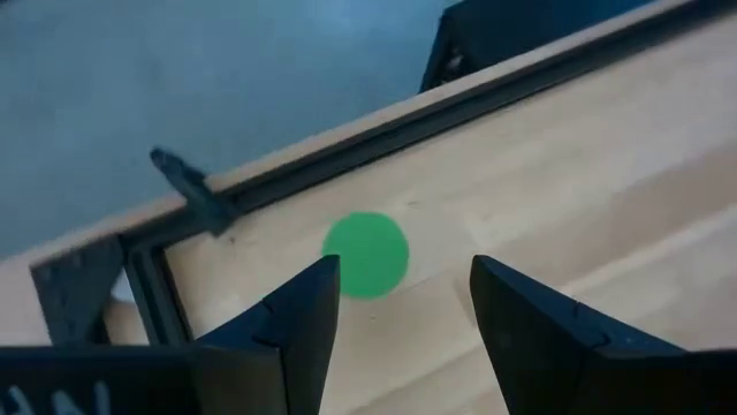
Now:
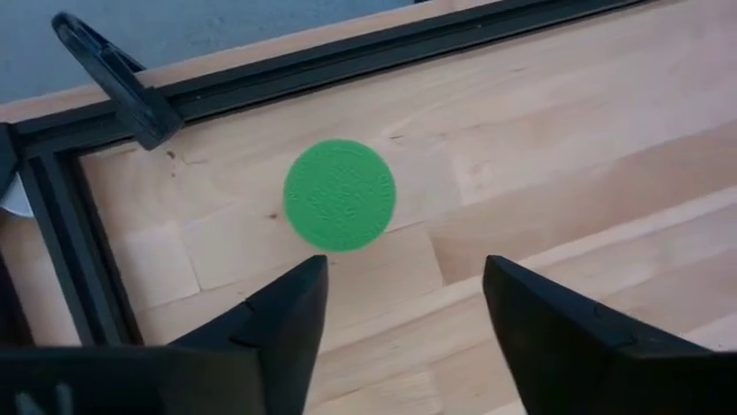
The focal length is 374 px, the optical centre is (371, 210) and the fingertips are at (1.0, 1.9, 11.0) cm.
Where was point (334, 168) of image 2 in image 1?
[358, 235]
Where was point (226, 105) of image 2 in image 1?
[273, 195]
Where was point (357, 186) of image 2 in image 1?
[378, 246]
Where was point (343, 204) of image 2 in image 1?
[368, 262]
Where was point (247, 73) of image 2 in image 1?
[287, 169]
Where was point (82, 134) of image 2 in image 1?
[168, 231]
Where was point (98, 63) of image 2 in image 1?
[179, 178]
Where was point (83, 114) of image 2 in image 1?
[169, 216]
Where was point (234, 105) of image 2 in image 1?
[279, 195]
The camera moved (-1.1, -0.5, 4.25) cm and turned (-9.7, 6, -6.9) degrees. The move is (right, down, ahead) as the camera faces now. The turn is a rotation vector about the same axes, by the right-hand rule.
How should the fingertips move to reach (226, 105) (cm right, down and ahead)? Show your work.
In image 1: (273, 195)
Lens distortion: small
Corrected for the turn = (273, 195) rotated by (9.7, -6, 6.9) degrees = (233, 114)
Parallax in y = 114 - 105 = 9 px, too small to triangulate
Depth by eye: about 21.8 cm
Right of the camera = (x - centre x) * depth / focal length = (226 - 371) * 21.8 / 374 = -8.5 cm
Down from the camera = (y - centre y) * depth / focal length = (105 - 210) * 21.8 / 374 = -6.1 cm
Offset = (right, down, depth) - fingertips = (-8.5, -6.1, 21.8) - (1.0, 1.9, 11.0) = (-9.5, -8.0, 10.8) cm
Is that point where the fingertips would close? no
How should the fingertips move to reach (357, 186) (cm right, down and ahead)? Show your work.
In image 1: (378, 246)
Lens distortion: small
Corrected for the turn = (378, 246) rotated by (9.7, -6, 6.9) degrees = (338, 181)
Parallax in x = 338 - 357 = -19 px
Pixels from centre = 338 - 371 = -33 px
Depth = (focal length * move right - pixels from centre * move ahead) / parallax = (374 * (-1.1) - (-33) * 4.25) / (-19) = (-411.4 - (-140.25)) / (-19) = -271.15 / (-19) = 14.3 cm
Right of the camera = (x - centre x) * depth / focal length = (357 - 371) * 14.3 / 374 = -0.5 cm
Down from the camera = (y - centre y) * depth / focal length = (186 - 210) * 14.3 / 374 = -0.9 cm
Offset = (right, down, depth) - fingertips = (-0.5, -0.9, 14.3) - (1.0, 1.9, 11.0) = (-1.5, -2.8, 3.3) cm
Is that point where the fingertips would close? no
